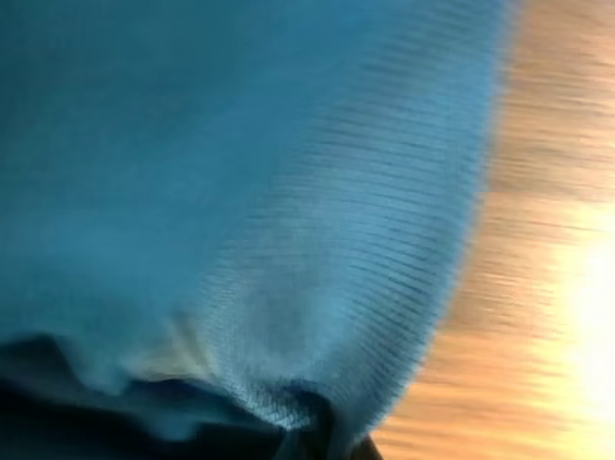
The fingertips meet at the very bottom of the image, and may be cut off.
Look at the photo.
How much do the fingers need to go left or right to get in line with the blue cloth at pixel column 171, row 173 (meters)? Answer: Left 0.041 meters
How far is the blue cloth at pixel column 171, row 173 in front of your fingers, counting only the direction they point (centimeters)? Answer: 4.7 centimeters
